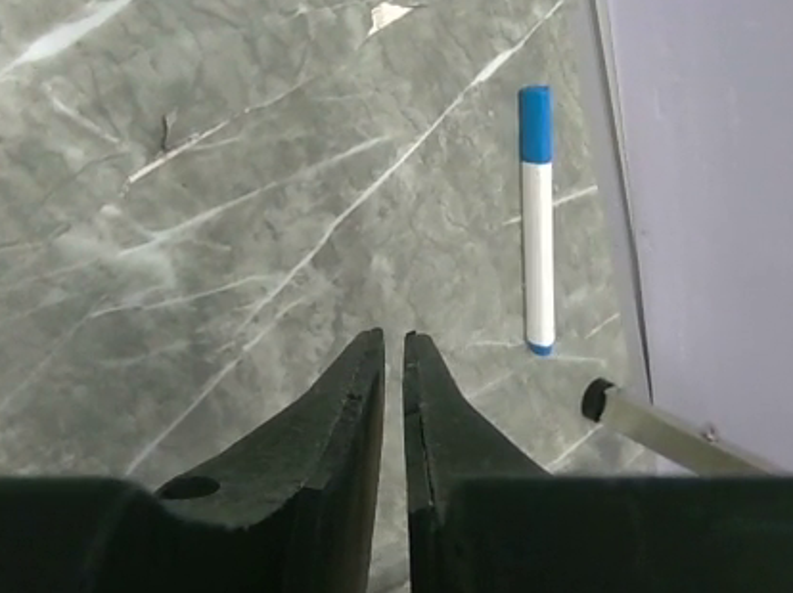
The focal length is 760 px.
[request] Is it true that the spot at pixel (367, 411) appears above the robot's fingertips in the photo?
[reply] no
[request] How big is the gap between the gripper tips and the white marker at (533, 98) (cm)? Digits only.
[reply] 18
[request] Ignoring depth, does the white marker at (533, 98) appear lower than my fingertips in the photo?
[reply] no
